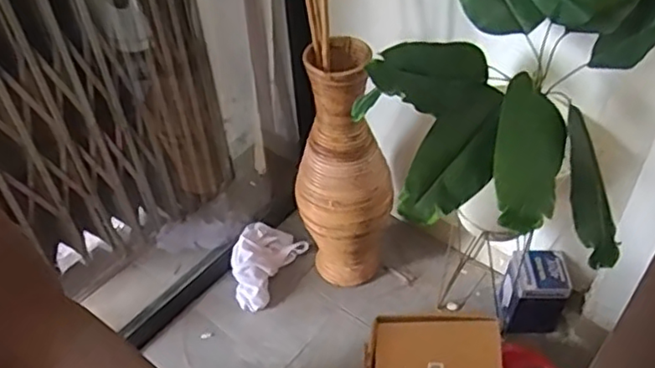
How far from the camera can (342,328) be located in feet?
5.491

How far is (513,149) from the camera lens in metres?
0.900

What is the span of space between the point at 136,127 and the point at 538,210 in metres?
1.148

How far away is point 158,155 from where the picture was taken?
177.1cm

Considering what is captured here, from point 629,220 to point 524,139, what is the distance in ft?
1.683

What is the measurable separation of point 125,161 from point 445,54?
1013 millimetres

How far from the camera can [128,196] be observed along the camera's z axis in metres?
1.839

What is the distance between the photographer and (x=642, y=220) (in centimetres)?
125.5

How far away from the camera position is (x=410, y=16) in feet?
4.555

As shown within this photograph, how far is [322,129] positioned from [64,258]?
0.961m

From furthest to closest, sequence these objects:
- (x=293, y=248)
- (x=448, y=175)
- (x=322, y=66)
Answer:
1. (x=293, y=248)
2. (x=322, y=66)
3. (x=448, y=175)

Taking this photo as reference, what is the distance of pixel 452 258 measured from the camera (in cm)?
169.3

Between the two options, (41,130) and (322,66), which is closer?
(322,66)

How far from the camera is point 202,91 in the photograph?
1.735m

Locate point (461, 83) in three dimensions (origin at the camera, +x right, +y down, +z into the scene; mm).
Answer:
(219, -165, 1054)

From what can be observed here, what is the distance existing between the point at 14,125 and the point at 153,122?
0.340m

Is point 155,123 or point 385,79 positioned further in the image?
point 155,123

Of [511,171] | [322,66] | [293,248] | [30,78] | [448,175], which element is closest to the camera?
[511,171]

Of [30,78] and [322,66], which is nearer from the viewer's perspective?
[322,66]

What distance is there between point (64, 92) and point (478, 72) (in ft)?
3.230

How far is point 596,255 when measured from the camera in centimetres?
96.7

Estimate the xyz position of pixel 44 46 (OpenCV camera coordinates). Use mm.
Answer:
(-636, -310, 1448)

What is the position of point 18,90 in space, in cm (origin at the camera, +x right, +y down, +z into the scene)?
(-69.3, -20.9, 144.1)
